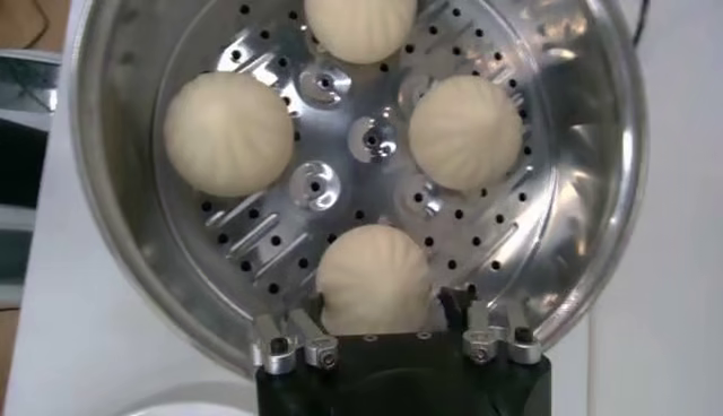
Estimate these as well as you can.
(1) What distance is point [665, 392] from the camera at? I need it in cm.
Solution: The camera is 40.5 centimeters from point [665, 392].
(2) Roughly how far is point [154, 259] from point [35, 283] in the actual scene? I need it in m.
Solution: ~0.223 meters
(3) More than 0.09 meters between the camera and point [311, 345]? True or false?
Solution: True.
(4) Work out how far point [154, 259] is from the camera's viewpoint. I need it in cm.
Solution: Point [154, 259] sits about 22.7 centimeters away.
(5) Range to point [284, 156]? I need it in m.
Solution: The camera is 0.223 meters from point [284, 156].
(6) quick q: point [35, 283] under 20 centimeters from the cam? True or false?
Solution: False.
